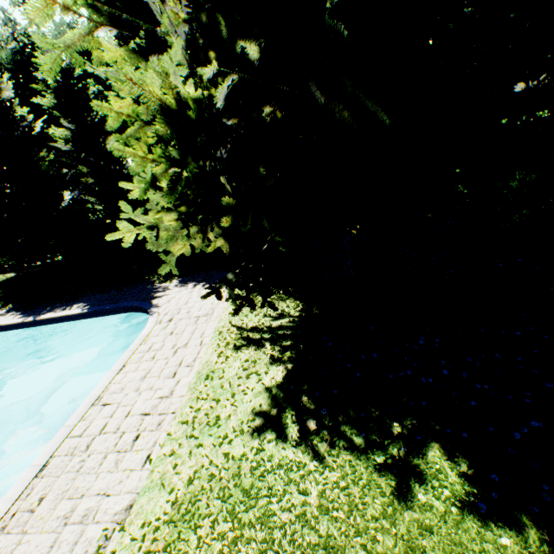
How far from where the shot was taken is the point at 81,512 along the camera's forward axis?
174 inches

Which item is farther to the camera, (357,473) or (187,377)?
(187,377)

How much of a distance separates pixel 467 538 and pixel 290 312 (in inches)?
231

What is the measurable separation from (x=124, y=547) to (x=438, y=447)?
4741mm

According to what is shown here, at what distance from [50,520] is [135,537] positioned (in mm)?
1687

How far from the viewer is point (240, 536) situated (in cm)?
370

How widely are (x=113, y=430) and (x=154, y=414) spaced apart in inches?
32.9

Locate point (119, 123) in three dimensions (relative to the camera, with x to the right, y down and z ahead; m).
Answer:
(-4.14, -4.05, 7.30)

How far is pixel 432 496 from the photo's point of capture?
12.0ft

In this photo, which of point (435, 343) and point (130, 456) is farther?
point (435, 343)

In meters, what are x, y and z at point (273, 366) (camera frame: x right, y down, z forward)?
(-0.07, 2.10, 6.51)

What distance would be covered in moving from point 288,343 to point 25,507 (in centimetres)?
563

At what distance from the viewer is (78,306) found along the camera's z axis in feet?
41.6

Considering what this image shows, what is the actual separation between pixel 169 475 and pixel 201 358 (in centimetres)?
292

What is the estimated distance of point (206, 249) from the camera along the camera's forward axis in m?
7.22

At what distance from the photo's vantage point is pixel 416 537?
3.32m

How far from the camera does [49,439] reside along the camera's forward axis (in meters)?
8.69

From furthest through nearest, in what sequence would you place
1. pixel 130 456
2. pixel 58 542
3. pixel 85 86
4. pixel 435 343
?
pixel 85 86 → pixel 435 343 → pixel 130 456 → pixel 58 542

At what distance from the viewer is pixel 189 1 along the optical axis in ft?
14.1

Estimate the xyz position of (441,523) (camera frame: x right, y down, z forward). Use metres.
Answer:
(2.00, 3.00, 3.37)

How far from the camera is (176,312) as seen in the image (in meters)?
10.1

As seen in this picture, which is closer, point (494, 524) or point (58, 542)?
point (494, 524)

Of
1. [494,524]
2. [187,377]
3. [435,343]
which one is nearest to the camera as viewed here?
[494,524]
